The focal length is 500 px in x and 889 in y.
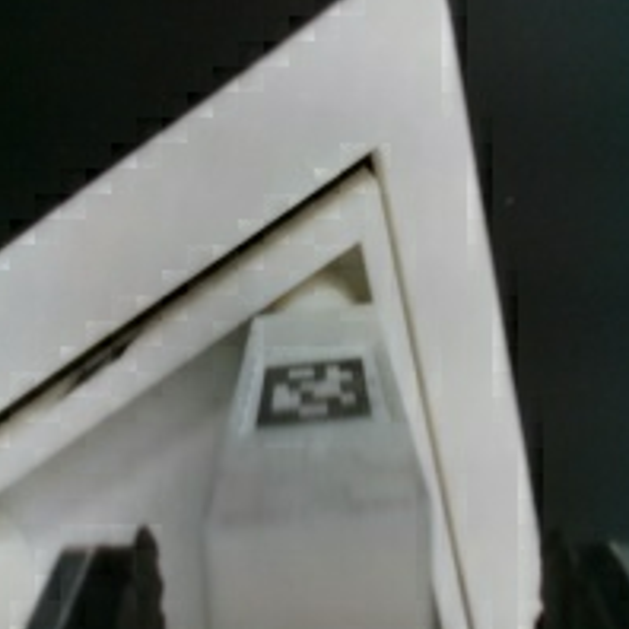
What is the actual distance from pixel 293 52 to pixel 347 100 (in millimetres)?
13

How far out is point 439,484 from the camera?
0.128 m

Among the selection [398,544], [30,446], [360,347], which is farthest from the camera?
[30,446]

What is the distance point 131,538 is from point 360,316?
0.088 m

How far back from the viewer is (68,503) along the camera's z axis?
0.158m

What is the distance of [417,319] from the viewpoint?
12.1 centimetres

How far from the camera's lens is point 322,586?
2.70 inches

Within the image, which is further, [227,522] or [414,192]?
[414,192]

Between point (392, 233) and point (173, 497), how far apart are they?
0.085 metres

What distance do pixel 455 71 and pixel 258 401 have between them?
64 mm

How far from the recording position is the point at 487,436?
12.4cm

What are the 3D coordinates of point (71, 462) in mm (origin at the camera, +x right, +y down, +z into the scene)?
(-75, 26, 156)

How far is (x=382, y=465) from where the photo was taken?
0.244 feet

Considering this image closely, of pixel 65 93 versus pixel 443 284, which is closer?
pixel 443 284

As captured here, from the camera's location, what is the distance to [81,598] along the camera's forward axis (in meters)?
0.073

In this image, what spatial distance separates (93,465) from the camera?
15.6 centimetres

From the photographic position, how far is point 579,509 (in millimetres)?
159

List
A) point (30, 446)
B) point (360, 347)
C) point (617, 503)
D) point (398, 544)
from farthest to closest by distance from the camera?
point (617, 503) > point (30, 446) > point (360, 347) > point (398, 544)

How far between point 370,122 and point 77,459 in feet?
0.351

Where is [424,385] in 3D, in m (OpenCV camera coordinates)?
(0.027, 0.010, 0.124)

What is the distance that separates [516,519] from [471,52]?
7.2 centimetres

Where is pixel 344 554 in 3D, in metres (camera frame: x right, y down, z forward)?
(0.004, 0.018, 0.068)

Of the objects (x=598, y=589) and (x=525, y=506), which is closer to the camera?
(x=598, y=589)
